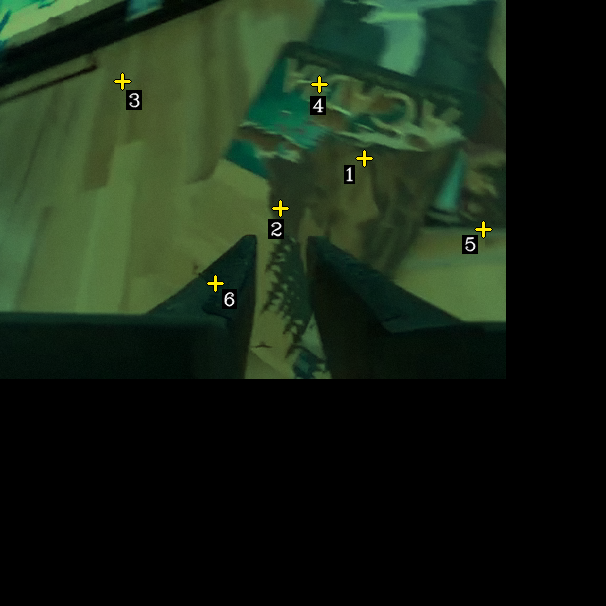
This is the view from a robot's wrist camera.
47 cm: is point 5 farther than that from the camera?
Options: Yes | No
No
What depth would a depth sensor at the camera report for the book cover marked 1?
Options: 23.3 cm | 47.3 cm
23.3 cm
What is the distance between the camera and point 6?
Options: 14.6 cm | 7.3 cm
7.3 cm
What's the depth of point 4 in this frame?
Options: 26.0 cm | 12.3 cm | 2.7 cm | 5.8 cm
26.0 cm
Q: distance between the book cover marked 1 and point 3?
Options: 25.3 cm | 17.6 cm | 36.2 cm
36.2 cm
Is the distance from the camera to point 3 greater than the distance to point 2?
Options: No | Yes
Yes
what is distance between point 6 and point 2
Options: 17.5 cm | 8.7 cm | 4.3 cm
17.5 cm
